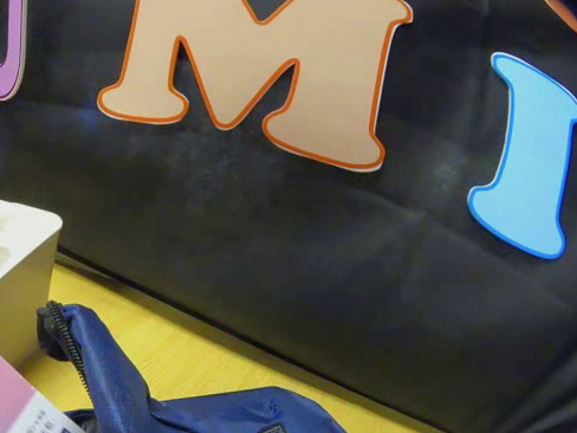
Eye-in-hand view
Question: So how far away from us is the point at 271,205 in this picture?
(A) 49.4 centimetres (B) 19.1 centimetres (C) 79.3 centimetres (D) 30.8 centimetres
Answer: A

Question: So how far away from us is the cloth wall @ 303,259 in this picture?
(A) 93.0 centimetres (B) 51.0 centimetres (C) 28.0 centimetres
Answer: B

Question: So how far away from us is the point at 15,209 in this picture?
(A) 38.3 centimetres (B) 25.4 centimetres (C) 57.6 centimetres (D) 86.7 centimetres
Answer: A

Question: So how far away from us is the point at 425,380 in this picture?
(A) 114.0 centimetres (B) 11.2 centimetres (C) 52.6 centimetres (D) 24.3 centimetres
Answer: C

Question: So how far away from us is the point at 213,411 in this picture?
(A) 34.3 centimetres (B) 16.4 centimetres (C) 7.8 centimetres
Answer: A

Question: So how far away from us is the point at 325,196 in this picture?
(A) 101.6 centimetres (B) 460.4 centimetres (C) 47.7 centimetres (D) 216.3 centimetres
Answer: C

